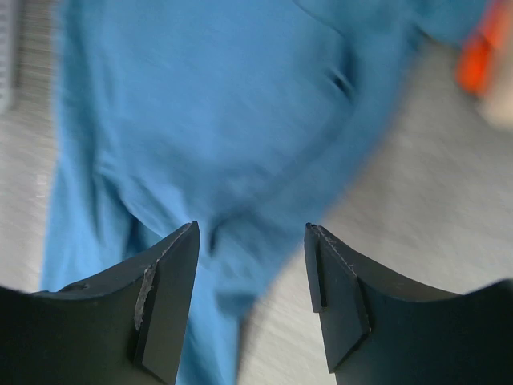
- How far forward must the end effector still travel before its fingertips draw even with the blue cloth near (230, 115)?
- 7.7 centimetres
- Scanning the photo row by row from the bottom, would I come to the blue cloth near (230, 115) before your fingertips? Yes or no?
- no
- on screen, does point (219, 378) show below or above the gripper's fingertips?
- below
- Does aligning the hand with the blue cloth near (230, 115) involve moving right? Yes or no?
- no
